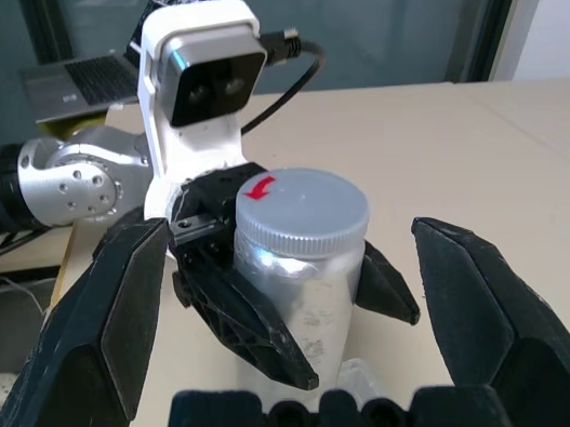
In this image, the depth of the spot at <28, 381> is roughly 66 mm.
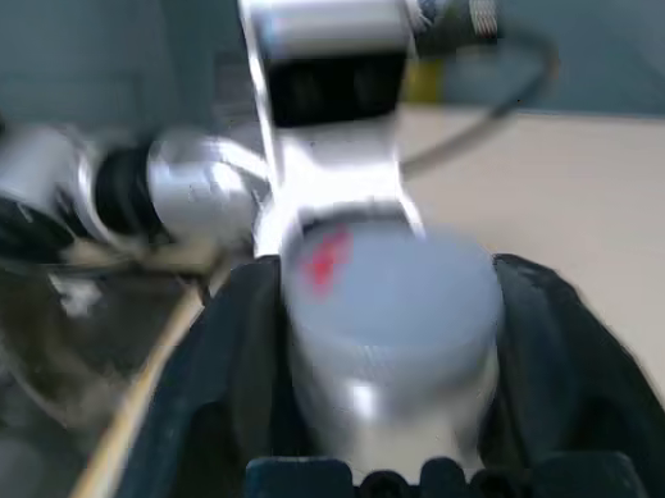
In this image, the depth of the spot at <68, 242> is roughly 286 mm.
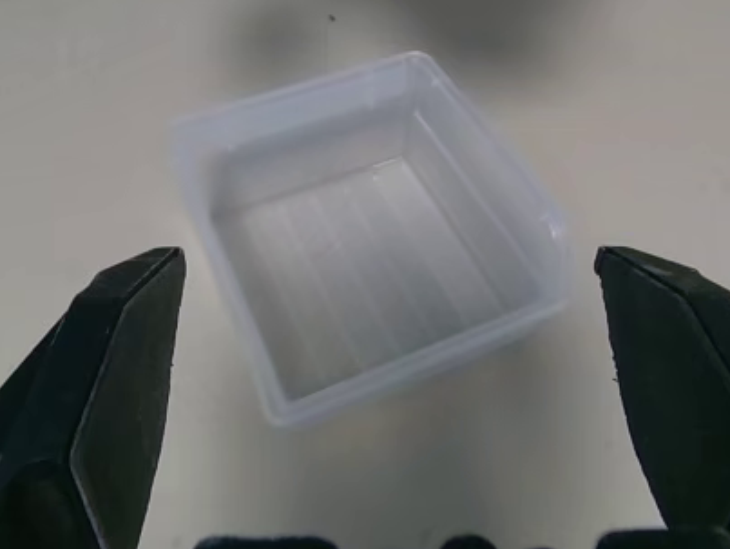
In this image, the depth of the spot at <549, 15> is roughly 376 mm.
